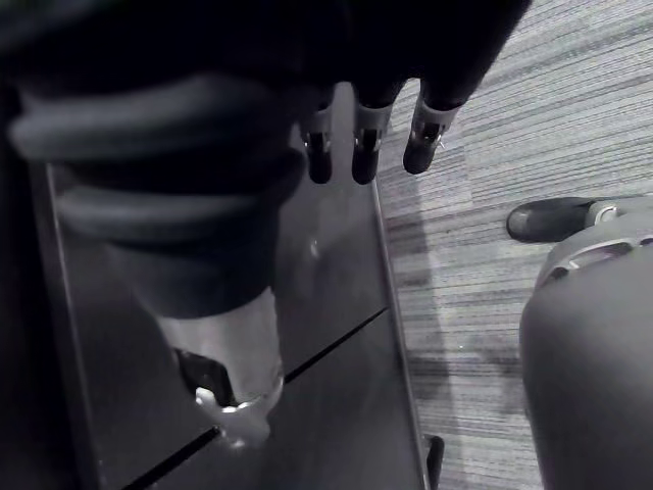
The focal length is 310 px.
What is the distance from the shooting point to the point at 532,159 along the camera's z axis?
52.1 centimetres

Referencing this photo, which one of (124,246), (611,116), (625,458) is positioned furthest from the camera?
(611,116)

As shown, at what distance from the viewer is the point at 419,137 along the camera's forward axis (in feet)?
0.453

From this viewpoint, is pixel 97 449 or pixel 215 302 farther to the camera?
pixel 97 449

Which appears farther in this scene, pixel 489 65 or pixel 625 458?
pixel 625 458

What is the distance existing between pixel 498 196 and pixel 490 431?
1.387 feet

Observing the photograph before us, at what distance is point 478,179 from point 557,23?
0.272 meters

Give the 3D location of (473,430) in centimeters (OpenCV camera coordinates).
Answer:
(28.7, 32.0, 56.6)

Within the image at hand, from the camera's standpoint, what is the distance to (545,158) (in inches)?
20.15

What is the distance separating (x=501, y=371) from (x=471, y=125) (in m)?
0.446

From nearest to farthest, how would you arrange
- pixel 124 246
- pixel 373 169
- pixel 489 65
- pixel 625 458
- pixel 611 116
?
pixel 124 246, pixel 489 65, pixel 625 458, pixel 373 169, pixel 611 116

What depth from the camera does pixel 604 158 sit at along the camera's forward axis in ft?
1.555

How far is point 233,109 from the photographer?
46 millimetres

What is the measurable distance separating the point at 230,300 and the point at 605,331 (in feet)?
0.519

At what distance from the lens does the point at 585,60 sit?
1.583 feet

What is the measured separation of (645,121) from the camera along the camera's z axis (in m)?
0.448

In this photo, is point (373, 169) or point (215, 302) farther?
point (373, 169)

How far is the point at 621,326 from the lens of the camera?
0.420ft

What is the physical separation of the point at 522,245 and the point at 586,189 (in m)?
0.123

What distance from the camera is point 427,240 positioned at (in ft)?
1.972

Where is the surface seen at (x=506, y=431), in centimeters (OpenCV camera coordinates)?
(33.3, 30.9, 54.2)

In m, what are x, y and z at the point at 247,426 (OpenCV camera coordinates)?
(-0.019, 0.045, 0.081)

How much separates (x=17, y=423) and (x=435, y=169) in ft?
2.065
